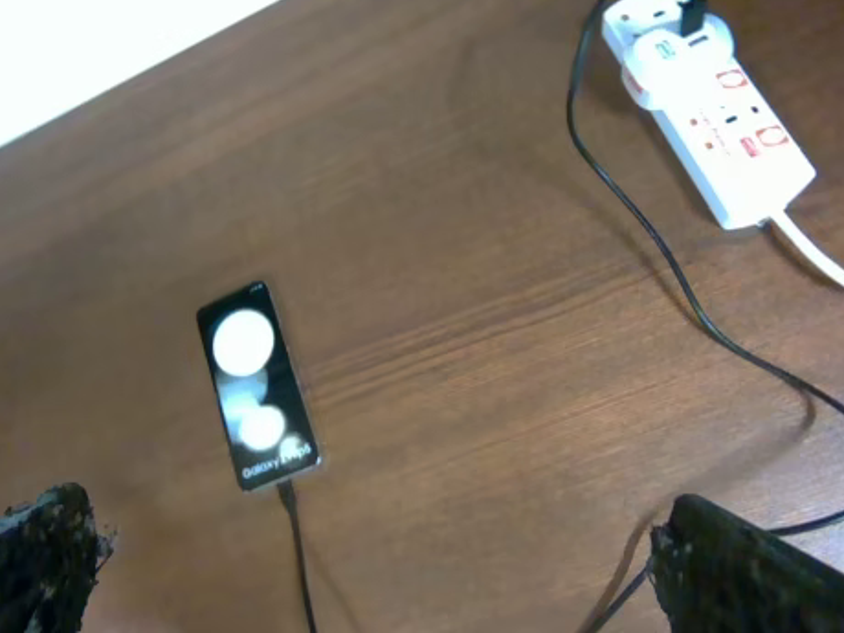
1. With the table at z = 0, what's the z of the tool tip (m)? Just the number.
0.352
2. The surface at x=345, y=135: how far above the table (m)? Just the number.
0.000
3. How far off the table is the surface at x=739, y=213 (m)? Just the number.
0.020
